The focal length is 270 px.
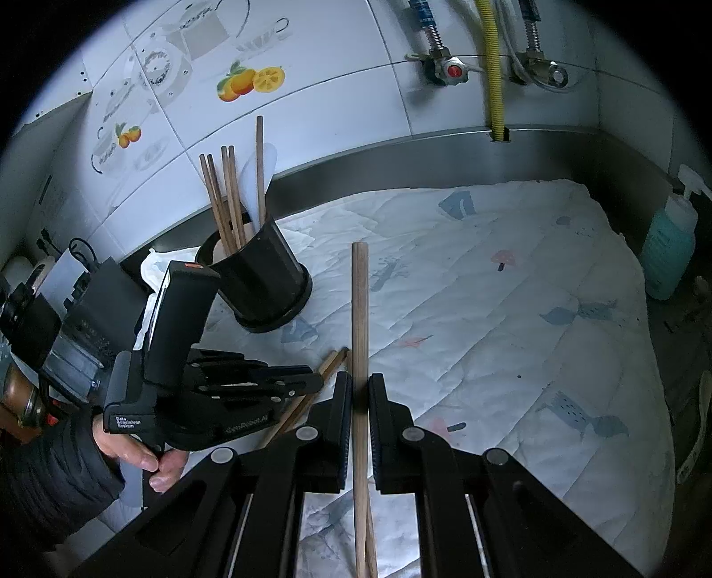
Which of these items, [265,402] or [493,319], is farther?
[493,319]

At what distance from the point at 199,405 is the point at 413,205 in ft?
1.075

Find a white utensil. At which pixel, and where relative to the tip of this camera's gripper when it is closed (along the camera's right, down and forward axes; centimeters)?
[266,164], offset (-10.5, -19.9, 14.0)

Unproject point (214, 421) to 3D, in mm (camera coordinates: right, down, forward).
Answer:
(-82, 66, 131)

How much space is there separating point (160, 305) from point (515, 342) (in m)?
0.264

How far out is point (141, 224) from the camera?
41.5 cm

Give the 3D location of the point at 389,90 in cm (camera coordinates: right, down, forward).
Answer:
(4.0, -27.7, 26.7)

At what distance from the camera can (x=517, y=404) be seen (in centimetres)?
17.7

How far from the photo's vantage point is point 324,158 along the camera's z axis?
338 mm

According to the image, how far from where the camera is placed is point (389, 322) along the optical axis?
0.271m

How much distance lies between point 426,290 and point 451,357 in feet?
0.274

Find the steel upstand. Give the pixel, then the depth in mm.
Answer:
[422, 155], 312 mm

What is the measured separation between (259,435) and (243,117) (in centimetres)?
40.0

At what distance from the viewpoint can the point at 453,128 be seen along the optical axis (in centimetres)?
29.9

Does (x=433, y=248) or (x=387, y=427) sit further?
(x=433, y=248)

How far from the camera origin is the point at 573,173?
11.25 inches

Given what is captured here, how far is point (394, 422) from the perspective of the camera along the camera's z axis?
0.266 feet

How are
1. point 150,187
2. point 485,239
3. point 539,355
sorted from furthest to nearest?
1. point 150,187
2. point 485,239
3. point 539,355

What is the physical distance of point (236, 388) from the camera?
171 mm

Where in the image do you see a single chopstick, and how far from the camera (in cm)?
[360, 311], 13.7 cm
